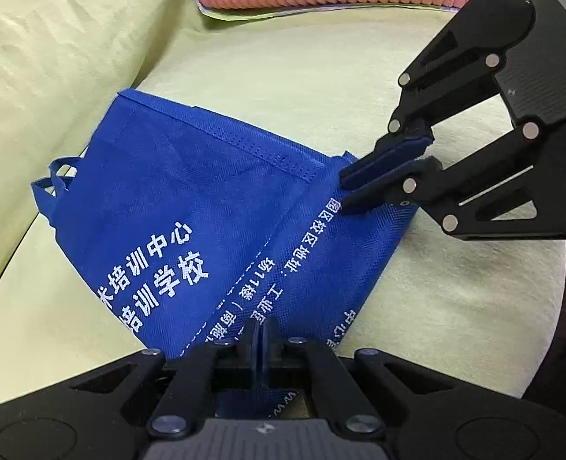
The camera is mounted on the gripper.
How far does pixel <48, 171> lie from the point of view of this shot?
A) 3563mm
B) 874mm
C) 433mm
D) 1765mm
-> C
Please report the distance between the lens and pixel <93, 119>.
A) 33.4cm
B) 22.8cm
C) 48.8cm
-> C
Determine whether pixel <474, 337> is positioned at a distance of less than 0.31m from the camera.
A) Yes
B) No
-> A
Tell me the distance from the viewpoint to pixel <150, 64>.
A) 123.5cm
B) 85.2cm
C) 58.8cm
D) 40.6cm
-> C
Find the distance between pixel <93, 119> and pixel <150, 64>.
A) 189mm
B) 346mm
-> A
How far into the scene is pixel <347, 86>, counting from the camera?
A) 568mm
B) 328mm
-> B
